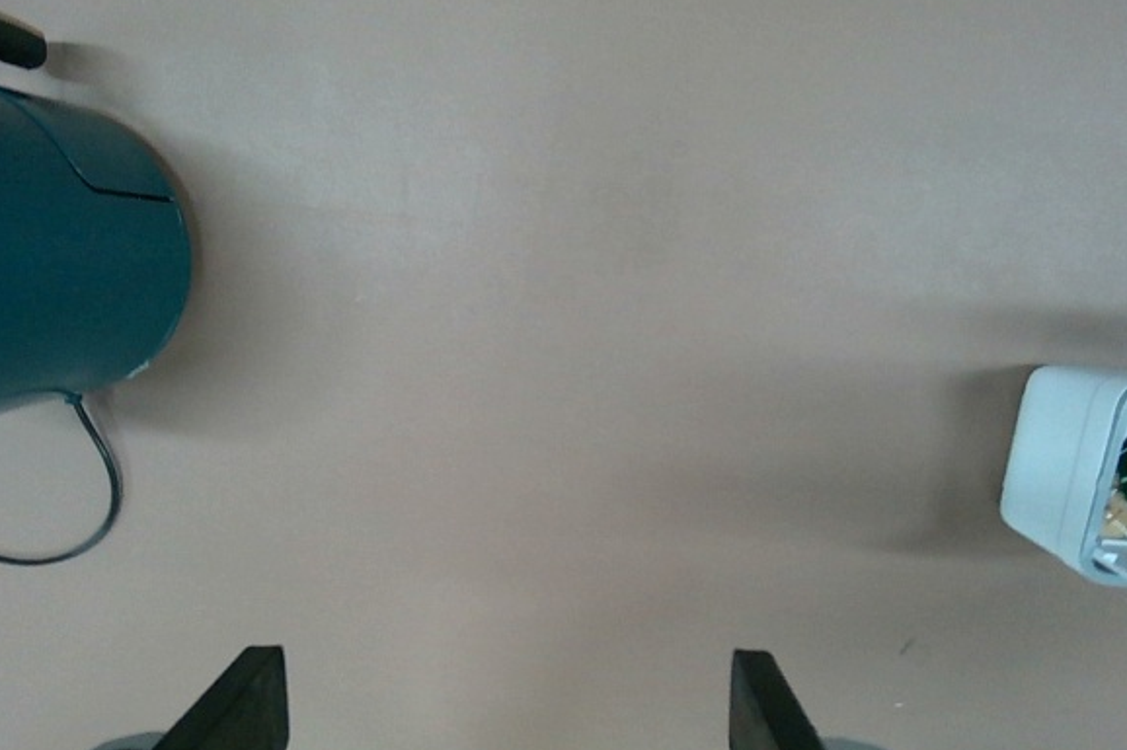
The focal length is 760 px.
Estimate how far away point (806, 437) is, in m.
0.64
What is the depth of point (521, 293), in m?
0.62
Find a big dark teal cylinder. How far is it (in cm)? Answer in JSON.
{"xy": [57, 240], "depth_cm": 46.1}
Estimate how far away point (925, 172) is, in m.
0.60
